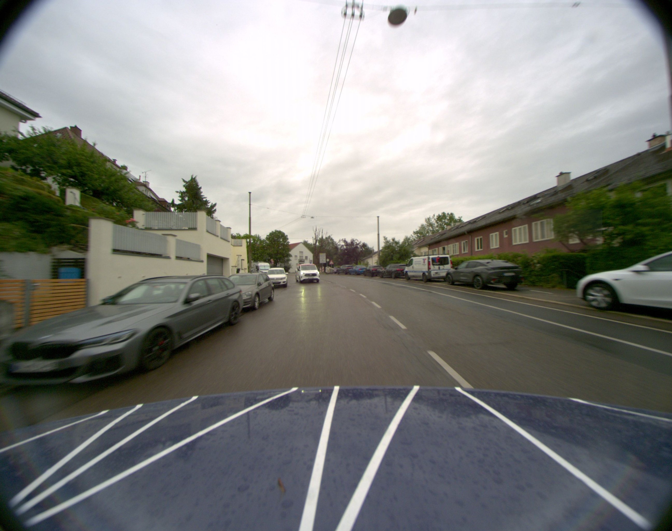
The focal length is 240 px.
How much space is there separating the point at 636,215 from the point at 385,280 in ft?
50.0

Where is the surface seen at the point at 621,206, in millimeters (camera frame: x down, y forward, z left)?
(-2111, 8113, -9779)

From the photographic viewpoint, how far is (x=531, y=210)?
18.3 meters

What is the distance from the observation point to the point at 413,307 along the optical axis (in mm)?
8564

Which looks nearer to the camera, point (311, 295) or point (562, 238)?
point (311, 295)

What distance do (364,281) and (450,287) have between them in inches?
348

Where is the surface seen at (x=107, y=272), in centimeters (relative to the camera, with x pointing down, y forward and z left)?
(13, 717, 697)

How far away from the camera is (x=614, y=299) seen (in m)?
6.01

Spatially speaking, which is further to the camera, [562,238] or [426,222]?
[426,222]

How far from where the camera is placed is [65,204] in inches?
485

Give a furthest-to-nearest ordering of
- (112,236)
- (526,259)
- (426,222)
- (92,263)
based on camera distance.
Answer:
(426,222) > (526,259) > (112,236) > (92,263)

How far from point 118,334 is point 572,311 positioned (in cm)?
1063

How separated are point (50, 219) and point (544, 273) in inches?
785

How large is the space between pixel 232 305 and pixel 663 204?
14120mm

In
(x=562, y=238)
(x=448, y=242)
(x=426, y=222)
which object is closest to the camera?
(x=562, y=238)

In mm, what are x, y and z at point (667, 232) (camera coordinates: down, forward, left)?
(-1165, 7719, -10797)

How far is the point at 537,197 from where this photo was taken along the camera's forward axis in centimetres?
2072

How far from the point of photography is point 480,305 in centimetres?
841

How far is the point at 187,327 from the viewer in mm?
4695

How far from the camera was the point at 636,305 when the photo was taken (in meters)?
5.62

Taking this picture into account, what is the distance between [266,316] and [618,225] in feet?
43.1

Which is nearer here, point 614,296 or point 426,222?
point 614,296

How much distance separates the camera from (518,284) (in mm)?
11299
